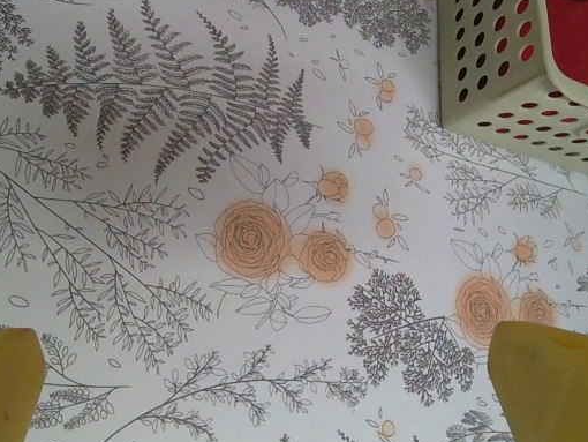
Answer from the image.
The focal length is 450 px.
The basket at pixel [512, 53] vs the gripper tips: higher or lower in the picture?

Higher

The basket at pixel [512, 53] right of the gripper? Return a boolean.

True

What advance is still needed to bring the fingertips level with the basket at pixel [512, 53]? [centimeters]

Approx. 17.2 centimeters

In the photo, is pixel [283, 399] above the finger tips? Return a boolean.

False

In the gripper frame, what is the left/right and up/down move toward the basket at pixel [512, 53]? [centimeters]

13.3 centimeters to the right; 3.0 centimeters up

